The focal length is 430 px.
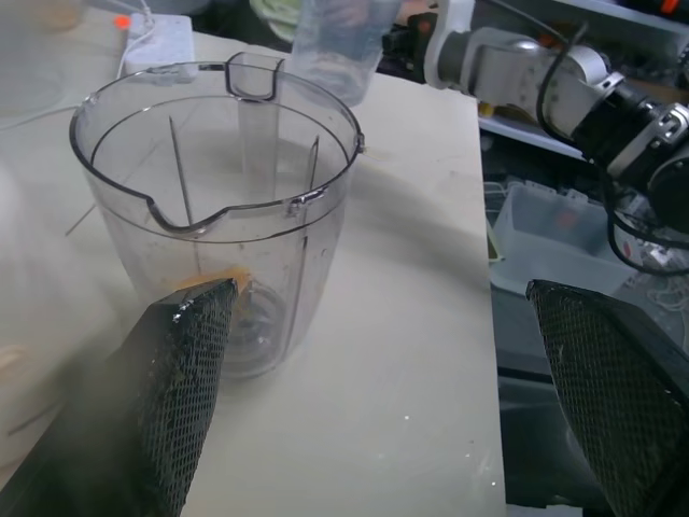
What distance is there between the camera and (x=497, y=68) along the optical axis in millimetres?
354

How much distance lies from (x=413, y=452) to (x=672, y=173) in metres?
0.247

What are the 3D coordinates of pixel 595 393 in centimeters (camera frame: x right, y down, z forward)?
(4.3, 2.3, 7.3)

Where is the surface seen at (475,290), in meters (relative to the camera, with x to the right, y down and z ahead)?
(0.119, 0.029, 0.388)

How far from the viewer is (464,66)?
0.373 metres

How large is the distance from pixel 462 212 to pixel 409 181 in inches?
2.77

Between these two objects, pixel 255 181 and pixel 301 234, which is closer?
pixel 301 234

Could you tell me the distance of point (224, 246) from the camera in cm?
16.3

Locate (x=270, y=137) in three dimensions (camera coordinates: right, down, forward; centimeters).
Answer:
(-4.4, -7.2, 25.4)

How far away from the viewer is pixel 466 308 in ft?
1.216

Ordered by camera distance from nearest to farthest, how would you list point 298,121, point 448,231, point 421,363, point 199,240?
point 199,240 → point 298,121 → point 421,363 → point 448,231

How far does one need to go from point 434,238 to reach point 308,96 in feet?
0.764

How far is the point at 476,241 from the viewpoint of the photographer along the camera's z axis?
43.3 cm

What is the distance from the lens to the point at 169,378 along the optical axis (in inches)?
2.41

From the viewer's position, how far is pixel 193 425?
6.9 centimetres

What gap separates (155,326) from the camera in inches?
2.60

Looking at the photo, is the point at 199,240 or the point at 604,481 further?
the point at 199,240

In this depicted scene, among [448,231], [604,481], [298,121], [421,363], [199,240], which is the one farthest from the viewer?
[448,231]

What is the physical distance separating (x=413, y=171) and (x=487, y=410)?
0.292m

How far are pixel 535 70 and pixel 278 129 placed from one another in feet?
0.710

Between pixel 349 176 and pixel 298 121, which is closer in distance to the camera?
pixel 349 176

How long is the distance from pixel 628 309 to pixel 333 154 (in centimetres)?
17.0

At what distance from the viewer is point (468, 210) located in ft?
1.540
